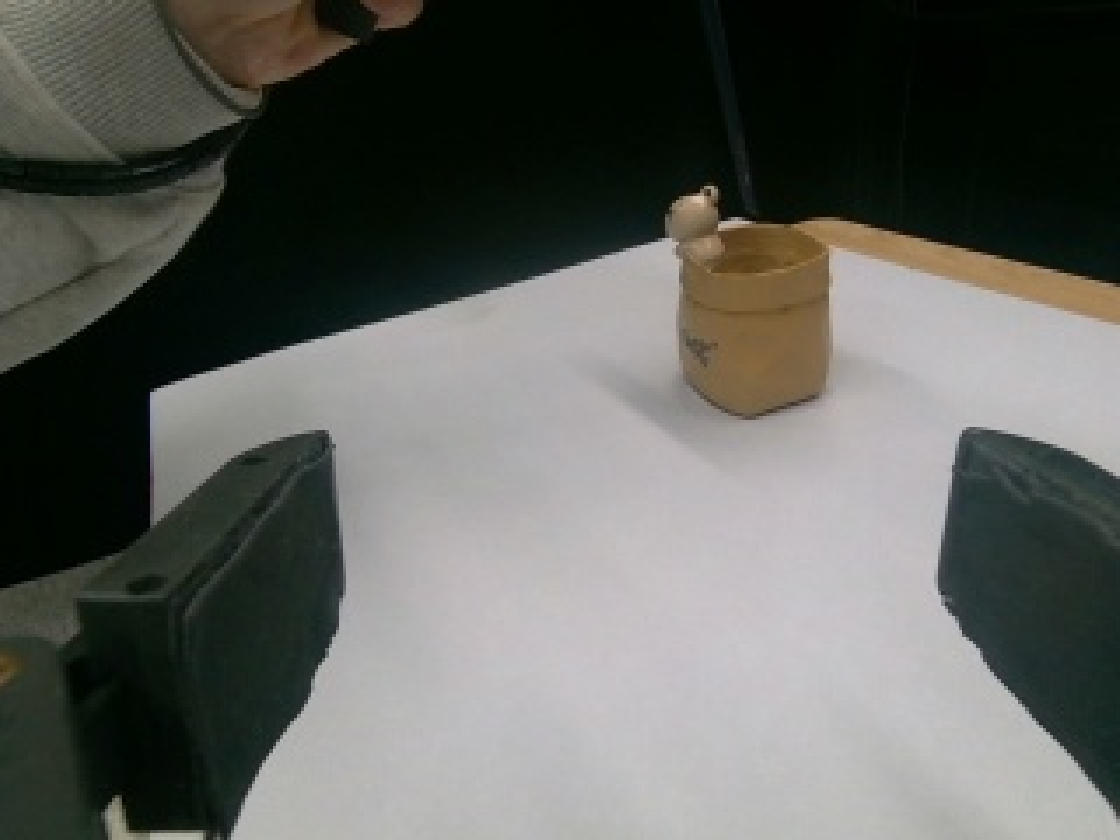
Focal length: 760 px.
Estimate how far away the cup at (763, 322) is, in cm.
37.2
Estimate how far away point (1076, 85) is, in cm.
126.2
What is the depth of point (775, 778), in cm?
21.4
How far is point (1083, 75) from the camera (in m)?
1.250
